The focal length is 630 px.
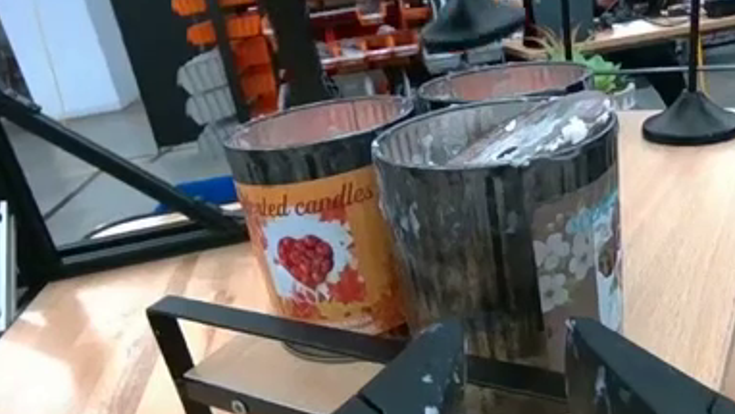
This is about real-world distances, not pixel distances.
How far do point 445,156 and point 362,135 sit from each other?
3.0cm

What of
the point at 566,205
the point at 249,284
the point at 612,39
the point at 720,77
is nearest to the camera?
the point at 566,205

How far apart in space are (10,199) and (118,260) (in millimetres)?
131

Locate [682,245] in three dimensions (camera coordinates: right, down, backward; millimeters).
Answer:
(152, 18, -280)

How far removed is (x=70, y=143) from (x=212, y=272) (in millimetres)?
215

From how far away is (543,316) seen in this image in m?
0.176

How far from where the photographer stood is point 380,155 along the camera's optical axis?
0.622 feet

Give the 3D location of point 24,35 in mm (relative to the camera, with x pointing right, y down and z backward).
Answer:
(-2590, -1302, -5156)

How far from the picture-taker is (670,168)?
14.68 inches

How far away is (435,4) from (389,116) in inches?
84.42

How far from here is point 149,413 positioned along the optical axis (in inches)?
19.62

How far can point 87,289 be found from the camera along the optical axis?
2.469 feet

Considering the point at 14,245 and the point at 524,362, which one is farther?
the point at 14,245

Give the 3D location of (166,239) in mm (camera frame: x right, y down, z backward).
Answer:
(-245, 42, -808)

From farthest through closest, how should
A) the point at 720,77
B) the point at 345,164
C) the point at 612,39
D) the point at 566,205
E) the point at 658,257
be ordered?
the point at 720,77
the point at 612,39
the point at 658,257
the point at 345,164
the point at 566,205

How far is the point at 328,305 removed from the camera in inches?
9.49

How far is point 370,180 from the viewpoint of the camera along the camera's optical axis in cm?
22.4

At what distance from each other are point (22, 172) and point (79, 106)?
5.024 metres

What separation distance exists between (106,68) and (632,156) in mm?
5462

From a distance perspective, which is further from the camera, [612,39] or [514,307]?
[612,39]

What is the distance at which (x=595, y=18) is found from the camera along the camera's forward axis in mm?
2441

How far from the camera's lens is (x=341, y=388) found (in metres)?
0.234
